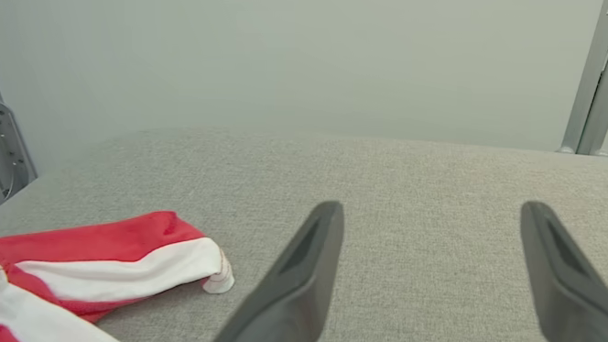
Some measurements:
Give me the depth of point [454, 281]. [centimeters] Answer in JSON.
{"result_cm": 26.5}
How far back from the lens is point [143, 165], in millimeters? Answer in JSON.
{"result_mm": 430}
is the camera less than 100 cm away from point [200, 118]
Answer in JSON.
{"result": true}
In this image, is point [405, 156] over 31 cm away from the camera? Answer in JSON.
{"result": true}
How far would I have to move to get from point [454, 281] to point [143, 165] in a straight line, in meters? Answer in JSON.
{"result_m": 0.292}
